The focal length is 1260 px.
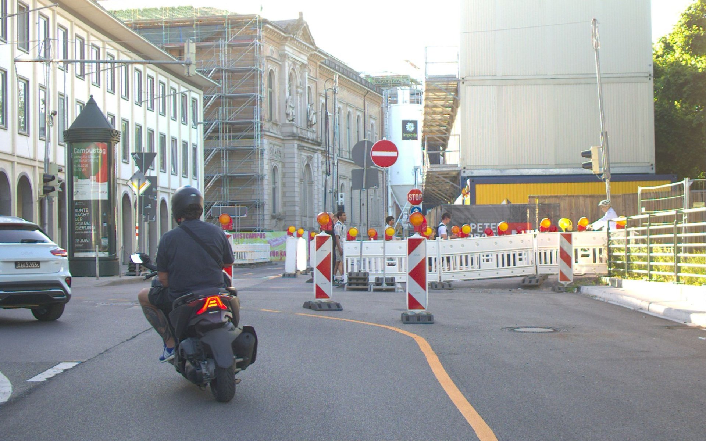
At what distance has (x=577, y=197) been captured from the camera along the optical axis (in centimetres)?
3207

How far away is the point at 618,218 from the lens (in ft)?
92.1

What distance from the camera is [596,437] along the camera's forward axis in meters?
8.49

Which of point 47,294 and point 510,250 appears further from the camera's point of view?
point 510,250

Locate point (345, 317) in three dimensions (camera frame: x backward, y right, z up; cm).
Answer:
(-1835, -7, -147)

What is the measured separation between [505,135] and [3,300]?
2569 centimetres

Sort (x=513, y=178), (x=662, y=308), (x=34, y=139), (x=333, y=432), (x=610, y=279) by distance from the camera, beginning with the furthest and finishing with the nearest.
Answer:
(x=34, y=139)
(x=513, y=178)
(x=610, y=279)
(x=662, y=308)
(x=333, y=432)

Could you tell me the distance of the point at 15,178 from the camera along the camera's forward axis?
1832 inches

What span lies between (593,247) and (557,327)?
11243mm

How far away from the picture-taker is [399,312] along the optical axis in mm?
19722

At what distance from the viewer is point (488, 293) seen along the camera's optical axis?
25.0 meters

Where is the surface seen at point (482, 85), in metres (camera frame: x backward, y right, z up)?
(-39.81, 4.18, 4.09)

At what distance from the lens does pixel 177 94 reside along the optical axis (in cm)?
6667

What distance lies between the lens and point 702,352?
45.0 ft

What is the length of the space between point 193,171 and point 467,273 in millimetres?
49602

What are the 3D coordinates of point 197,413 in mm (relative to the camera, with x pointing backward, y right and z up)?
(-9399, -1142, -1463)

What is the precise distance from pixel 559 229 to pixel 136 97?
3989 cm

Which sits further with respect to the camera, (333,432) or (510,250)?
(510,250)

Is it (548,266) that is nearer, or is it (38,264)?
(38,264)

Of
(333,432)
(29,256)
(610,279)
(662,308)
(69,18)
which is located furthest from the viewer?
(69,18)

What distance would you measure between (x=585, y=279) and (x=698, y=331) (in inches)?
438

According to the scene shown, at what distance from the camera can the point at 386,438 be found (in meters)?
8.43

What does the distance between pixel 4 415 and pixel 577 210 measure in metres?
24.5
